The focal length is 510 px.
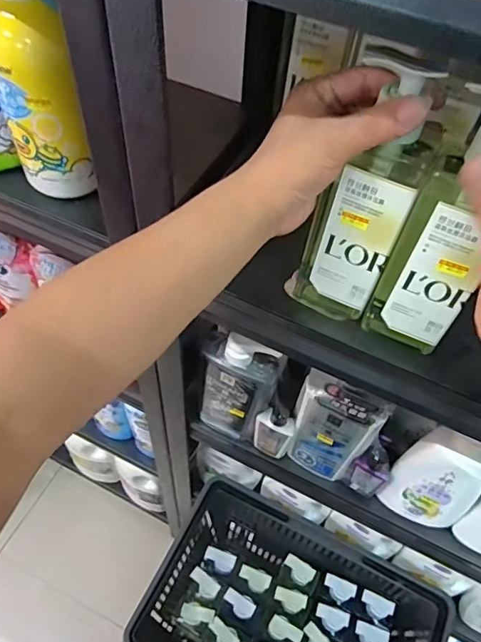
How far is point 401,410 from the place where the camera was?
0.710 metres

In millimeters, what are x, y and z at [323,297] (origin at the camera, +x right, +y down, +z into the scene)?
(79, -22, 485)

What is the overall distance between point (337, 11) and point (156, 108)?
0.450 ft

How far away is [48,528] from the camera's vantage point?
5.184 feet

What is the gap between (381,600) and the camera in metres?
0.873

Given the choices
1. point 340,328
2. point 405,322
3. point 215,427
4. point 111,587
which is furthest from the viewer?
point 111,587

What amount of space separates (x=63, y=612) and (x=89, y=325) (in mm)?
1615

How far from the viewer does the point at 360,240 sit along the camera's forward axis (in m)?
0.411

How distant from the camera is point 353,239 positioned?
0.413m

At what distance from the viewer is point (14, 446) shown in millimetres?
300

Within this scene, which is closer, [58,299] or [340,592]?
[58,299]

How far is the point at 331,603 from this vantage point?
2.860ft

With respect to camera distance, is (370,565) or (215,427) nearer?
(215,427)

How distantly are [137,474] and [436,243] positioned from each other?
105.3cm

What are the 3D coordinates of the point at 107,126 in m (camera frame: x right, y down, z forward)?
(-0.101, -0.148, 0.393)

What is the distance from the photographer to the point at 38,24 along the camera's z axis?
42.9 cm

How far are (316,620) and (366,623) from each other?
0.282ft

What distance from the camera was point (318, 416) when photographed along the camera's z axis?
636 millimetres

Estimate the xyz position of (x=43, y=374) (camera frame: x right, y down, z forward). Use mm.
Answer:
(-125, 34, 317)

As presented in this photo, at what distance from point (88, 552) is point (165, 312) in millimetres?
1552

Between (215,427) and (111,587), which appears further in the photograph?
(111,587)

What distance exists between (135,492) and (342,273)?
1.137 m

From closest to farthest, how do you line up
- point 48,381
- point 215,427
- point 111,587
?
point 48,381 < point 215,427 < point 111,587
